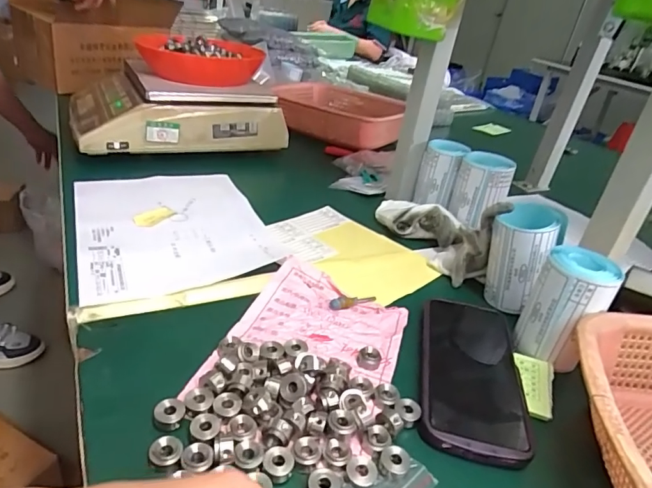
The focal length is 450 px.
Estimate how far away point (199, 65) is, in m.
0.725
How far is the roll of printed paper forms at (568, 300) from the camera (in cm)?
40.0
